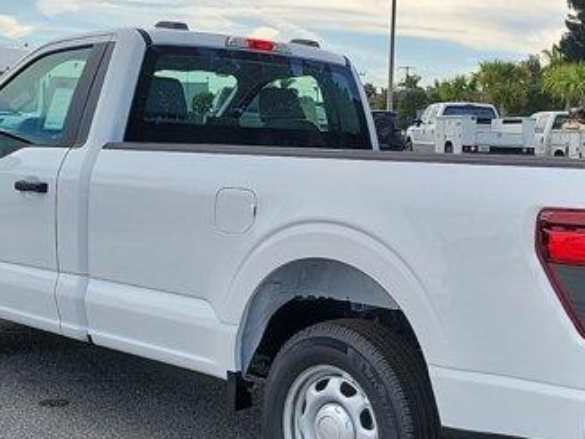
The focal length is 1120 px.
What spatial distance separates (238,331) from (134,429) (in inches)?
51.6

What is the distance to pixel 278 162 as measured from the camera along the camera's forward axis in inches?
164

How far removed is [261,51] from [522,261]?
269 centimetres

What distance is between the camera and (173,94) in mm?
5413

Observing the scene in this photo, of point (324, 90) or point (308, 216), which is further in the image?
point (324, 90)

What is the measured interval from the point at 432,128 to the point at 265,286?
27.4 meters

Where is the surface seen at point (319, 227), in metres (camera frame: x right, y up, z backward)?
(0.10, -0.03, -3.99)

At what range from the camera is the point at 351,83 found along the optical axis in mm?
6155

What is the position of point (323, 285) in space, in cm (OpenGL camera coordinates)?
(12, -25, -423)

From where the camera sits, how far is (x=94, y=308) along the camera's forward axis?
501 centimetres

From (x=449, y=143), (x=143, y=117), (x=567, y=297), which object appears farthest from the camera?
(x=449, y=143)

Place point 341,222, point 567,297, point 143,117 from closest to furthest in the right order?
point 567,297 → point 341,222 → point 143,117

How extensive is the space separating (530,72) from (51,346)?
6299cm

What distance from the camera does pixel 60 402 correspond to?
19.3ft

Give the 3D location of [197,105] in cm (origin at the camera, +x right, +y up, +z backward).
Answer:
(-46, 55, -551)

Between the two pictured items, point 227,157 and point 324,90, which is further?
point 324,90

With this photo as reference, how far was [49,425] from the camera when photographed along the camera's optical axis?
5.47 meters

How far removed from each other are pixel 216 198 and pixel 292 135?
4.76 ft

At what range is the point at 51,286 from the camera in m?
5.26

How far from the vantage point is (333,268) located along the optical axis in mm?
4160

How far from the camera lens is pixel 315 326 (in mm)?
4108

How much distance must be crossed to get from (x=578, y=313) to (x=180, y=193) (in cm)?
185

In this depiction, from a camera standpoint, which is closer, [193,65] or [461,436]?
[461,436]
